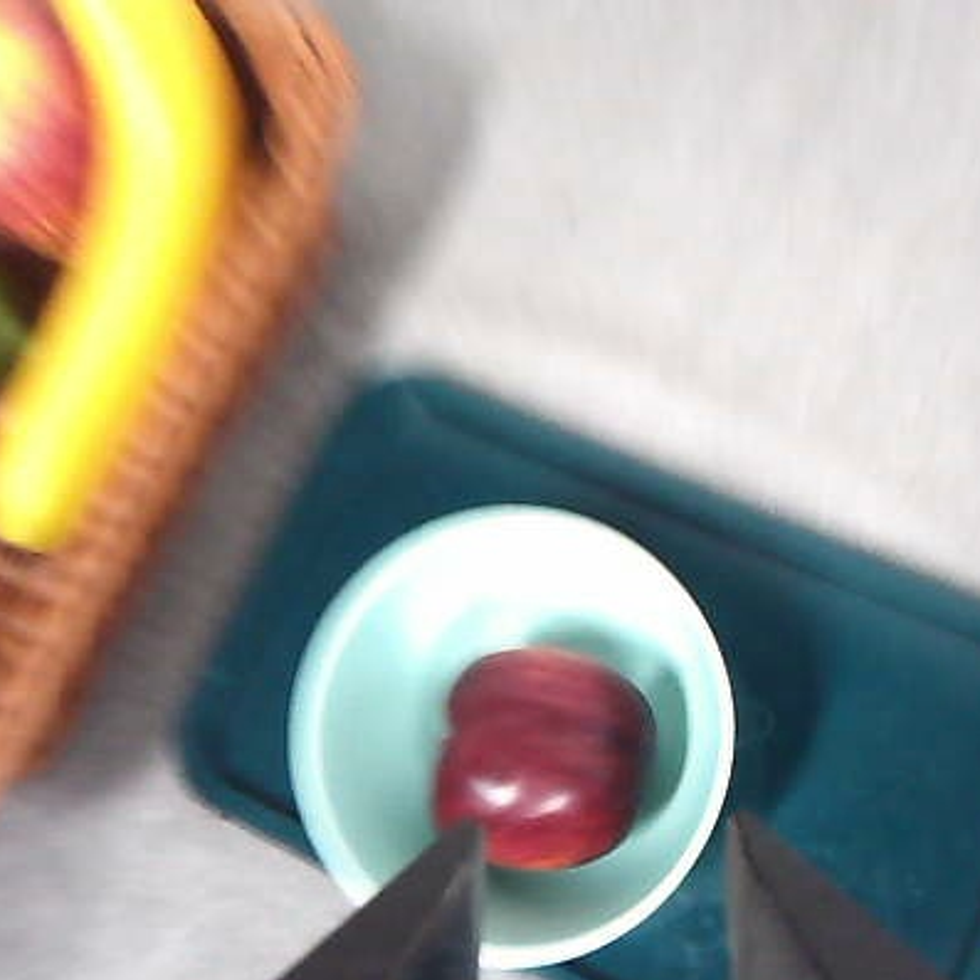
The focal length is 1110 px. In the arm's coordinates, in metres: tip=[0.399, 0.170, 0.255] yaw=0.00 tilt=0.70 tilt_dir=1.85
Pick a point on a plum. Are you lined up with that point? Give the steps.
Plum: at (544, 759)
Spot straight below the gripper: (763, 903)
Gap right in the image ≈ -0.052 m
Gap up in the image ≈ 0.036 m
Image right, in the arm's axes = (cos(yaw), sin(yaw)) = (cos(0.00), sin(0.00)) = (1.000, 0.000)
Image up, in the arm's axes = (-sin(yaw), cos(yaw)) = (0.000, 1.000)
Move = gap right * image right + gap up * image up = -0.052 * (1.000, 0.000) + 0.036 * (0.000, 1.000) = (-0.052, 0.036) m
Goal = tip + move = (0.399, 0.170) + (-0.052, 0.036) = (0.347, 0.206) m
Length of the move = sqrt((-0.052)^2 + 0.036^2) = 0.063 m
Lined up (within 0.02 m)? 0.063 >= 0.02, so no
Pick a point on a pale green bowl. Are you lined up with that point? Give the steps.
Pale green bowl: at (364, 670)
Spot straight below the gripper: (763, 903)
Gap right in the image ≈ -0.110 m
Gap up in the image ≈ 0.065 m
Image right, in the arm's axes = (cos(yaw), sin(yaw)) = (cos(0.00), sin(0.00)) = (1.000, 0.000)
Image up, in the arm's axes = (-sin(yaw), cos(yaw)) = (0.000, 1.000)
Move = gap right * image right + gap up * image up = -0.110 * (1.000, 0.000) + 0.065 * (0.000, 1.000) = (-0.110, 0.065) m
Goal = tip + move = (0.399, 0.170) + (-0.110, 0.065) = (0.289, 0.235) m
Length of the move = sqrt((-0.110)^2 + 0.065^2) = 0.128 m
Lined up (within 0.02 m)? 0.128 >= 0.02, so no
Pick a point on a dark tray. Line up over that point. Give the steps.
Dark tray: at (904, 741)
Spot straight below the gripper: (763, 903)
Gap right in the image ≈ 0.044 m
Gap up in the image ≈ 0.047 m
Image right, in the arm's axes = (cos(yaw), sin(yaw)) = (cos(0.00), sin(0.00)) = (1.000, 0.000)
Image up, in the arm's axes = (-sin(yaw), cos(yaw)) = (0.000, 1.000)
Move = gap right * image right + gap up * image up = 0.044 * (1.000, 0.000) + 0.047 * (0.000, 1.000) = (0.044, 0.047) m
Goal = tip + move = (0.399, 0.170) + (0.044, 0.047) = (0.443, 0.217) m
Length of the move = sqrt(0.044^2 + 0.047^2) = 0.064 m
Lined up before moving (within 0.02 m)? 0.064 >= 0.02, so no
